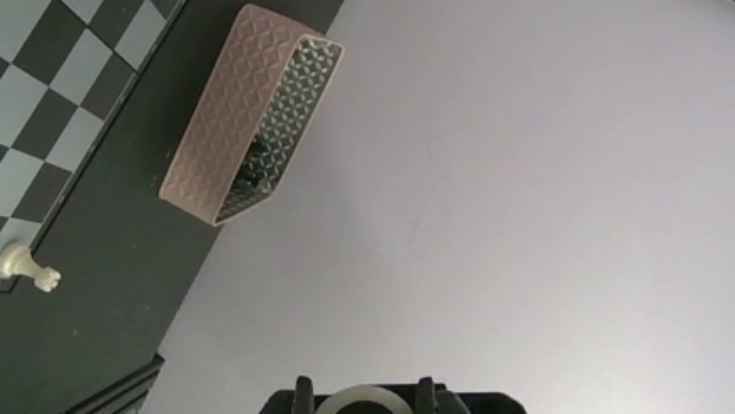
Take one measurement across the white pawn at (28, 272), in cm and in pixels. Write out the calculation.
Real span ≈ 3.1 cm
Endpoints: (2, 250), (49, 290)
Apparent span = √((49 − 2)² + (290 − 250)²) = 62 px
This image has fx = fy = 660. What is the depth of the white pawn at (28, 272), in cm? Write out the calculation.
Distance = focal length × real span / apparent span = 660 × 3.1 / 62 = 33.0 cm
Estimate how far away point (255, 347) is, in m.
0.80
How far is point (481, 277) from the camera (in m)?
0.79
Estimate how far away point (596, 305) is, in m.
0.78
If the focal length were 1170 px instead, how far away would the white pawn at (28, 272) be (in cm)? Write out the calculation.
Distance = focal length × real span / apparent span = 1170 × 3.1 / 62 = 58.5 cm
